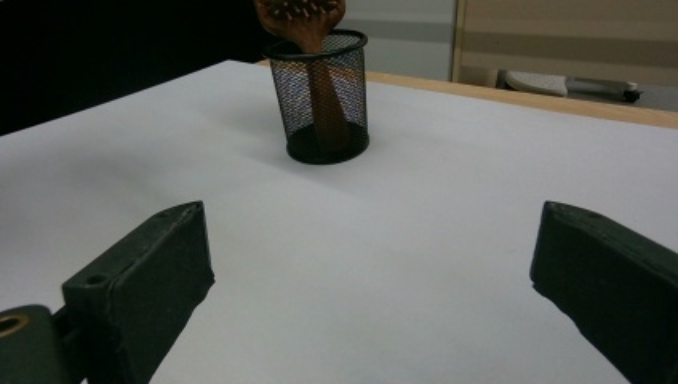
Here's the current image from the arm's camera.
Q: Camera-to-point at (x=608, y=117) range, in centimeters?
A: ~37.6 centimeters
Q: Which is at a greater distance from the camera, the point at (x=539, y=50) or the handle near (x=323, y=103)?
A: The point at (x=539, y=50)
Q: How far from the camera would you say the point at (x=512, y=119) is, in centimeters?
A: ~35.7 centimeters
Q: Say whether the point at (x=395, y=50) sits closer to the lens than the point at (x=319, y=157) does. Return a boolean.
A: False
